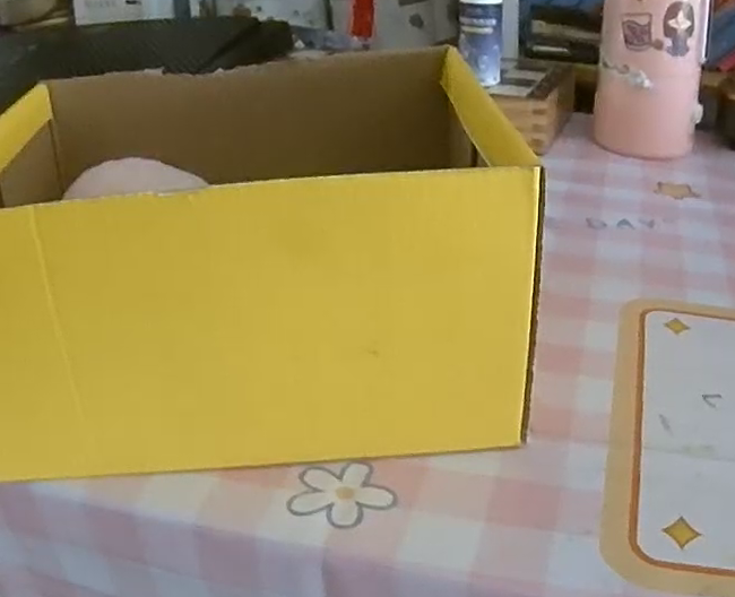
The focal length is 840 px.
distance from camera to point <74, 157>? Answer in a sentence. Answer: Seen from the camera, point <74, 157> lies at a depth of 0.467 meters.
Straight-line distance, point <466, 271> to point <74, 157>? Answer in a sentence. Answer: Measured point to point, point <466, 271> and point <74, 157> are 0.281 meters apart.
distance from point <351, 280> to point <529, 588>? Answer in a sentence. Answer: The straight-line distance between point <351, 280> and point <529, 588> is 0.119 meters.
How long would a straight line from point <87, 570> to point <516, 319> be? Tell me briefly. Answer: Straight-line distance, point <87, 570> to point <516, 319>: 0.206 meters.
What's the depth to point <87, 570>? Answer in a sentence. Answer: The estimated depth of point <87, 570> from the camera is 0.332 meters.
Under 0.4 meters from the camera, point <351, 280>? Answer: Yes
